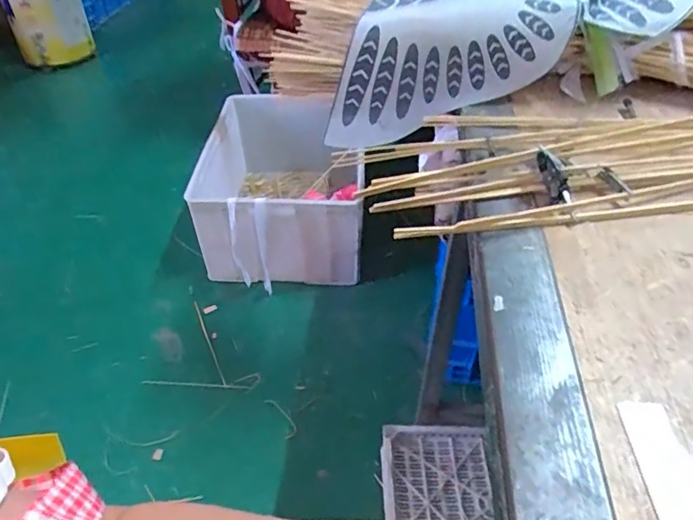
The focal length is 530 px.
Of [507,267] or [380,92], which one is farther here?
[380,92]

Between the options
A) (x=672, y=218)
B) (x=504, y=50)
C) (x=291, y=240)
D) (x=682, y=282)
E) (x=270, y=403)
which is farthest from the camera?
(x=291, y=240)

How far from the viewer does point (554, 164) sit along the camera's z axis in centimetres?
50.4

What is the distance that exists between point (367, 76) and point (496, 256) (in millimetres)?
314

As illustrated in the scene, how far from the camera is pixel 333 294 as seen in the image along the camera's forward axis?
1.362m

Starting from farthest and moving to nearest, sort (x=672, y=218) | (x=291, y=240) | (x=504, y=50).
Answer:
(x=291, y=240), (x=504, y=50), (x=672, y=218)

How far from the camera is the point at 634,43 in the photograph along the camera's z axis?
0.644 m

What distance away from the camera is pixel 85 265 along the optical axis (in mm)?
1651

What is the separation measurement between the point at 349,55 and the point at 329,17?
4.59 inches

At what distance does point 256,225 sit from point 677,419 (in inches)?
38.77

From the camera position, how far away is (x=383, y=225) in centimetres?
127.0

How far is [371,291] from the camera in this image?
136.4cm

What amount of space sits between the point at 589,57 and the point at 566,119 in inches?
5.12

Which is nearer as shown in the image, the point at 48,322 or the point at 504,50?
the point at 504,50

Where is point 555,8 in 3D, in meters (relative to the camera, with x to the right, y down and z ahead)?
(0.234, -0.285, 0.618)

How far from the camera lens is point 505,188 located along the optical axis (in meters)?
0.535

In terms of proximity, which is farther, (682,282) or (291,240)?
(291,240)

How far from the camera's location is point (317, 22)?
748mm

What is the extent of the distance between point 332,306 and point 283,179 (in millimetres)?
509

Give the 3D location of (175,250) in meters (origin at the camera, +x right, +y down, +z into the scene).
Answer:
(-0.462, -0.025, 1.378)

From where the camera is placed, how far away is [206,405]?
1.095m

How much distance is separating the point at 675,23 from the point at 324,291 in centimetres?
92.0

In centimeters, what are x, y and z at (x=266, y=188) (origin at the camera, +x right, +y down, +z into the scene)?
(-25.6, -22.6, 165.0)
